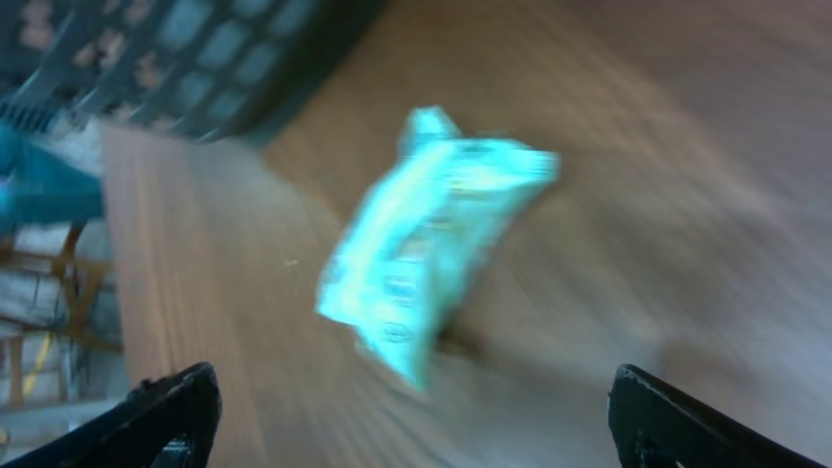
Prompt: Using the camera on my hand, how far up or down is the green packet from where I point? I need it in cm. Tell me briefly.
Response: Approximately 0.9 cm up.

Prompt: To get my fingers lined up with the green packet, which way and how far do I move sideways? I need it in cm. Tell me briefly.
Response: Should be 1.0 cm right.

Prompt: gripper pushed 20 cm where it points... still short of the green packet? (Y/N)
Response: N

